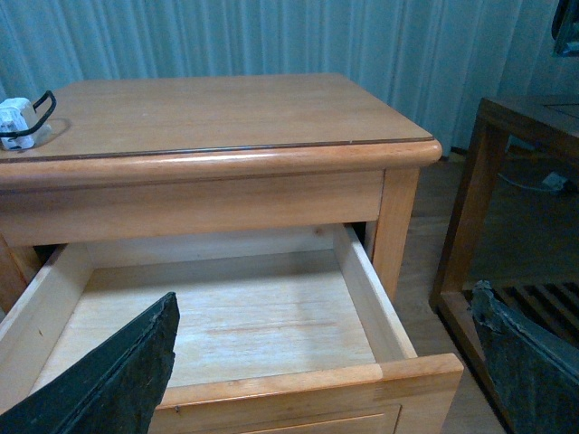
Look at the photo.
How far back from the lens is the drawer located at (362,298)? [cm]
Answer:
38.7 centimetres
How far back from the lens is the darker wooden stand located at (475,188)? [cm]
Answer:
67.9 centimetres
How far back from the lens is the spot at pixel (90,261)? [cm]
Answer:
46.6 centimetres
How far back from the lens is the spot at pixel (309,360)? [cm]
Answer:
36.2 centimetres
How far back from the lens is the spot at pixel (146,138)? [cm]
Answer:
35.3 centimetres
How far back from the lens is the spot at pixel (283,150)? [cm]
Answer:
32.9 centimetres
